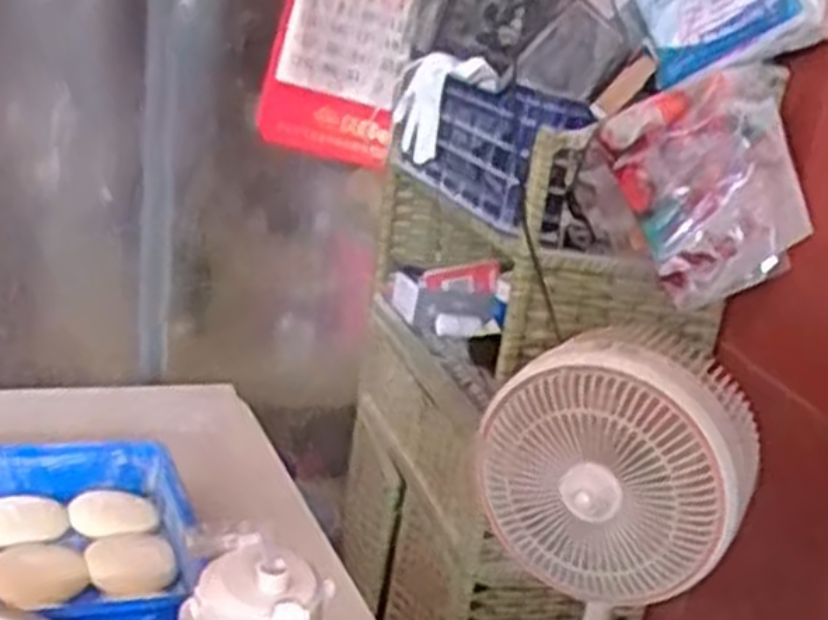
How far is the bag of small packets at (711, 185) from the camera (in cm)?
122.2
